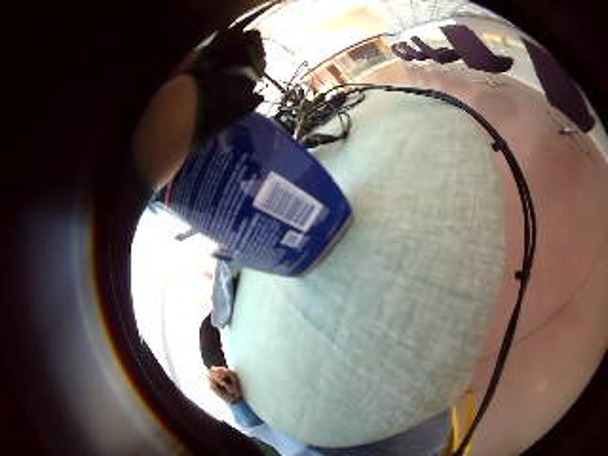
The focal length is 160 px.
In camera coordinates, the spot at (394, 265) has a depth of 0.084 m.
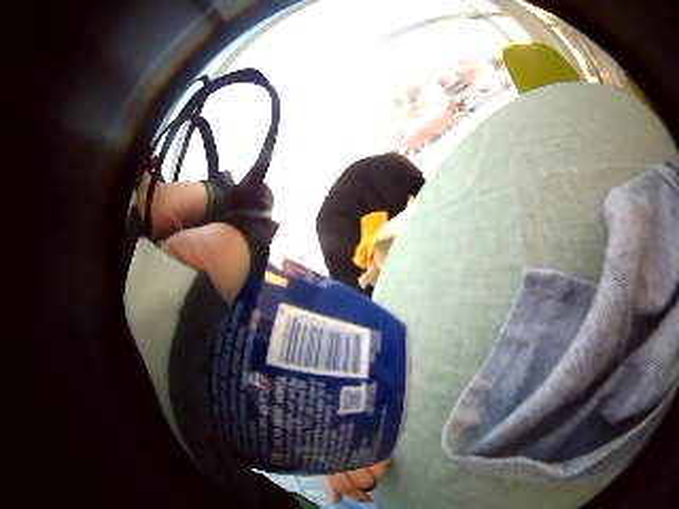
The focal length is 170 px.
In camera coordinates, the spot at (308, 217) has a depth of 0.922 m.
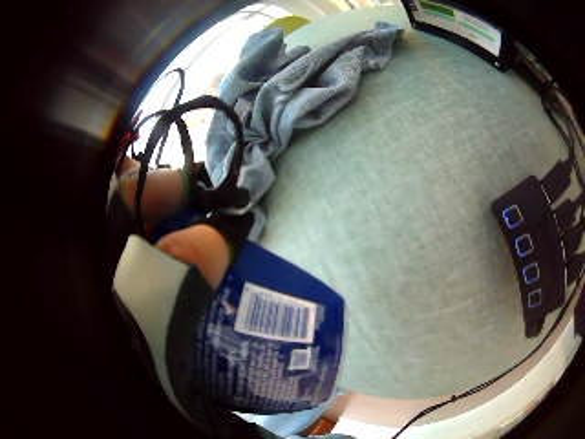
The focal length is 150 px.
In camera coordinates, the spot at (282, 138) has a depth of 0.126 m.
